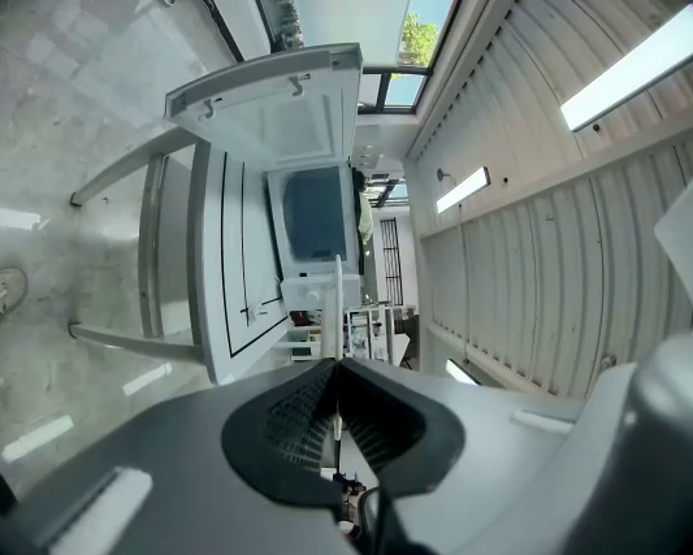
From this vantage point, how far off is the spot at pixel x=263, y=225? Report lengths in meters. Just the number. 0.49
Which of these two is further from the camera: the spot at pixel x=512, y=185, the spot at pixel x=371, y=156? spot at pixel x=371, y=156
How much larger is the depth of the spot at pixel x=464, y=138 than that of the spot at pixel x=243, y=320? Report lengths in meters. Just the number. 1.82
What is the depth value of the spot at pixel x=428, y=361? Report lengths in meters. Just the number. 3.92
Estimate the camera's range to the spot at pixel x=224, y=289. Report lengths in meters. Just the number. 0.31
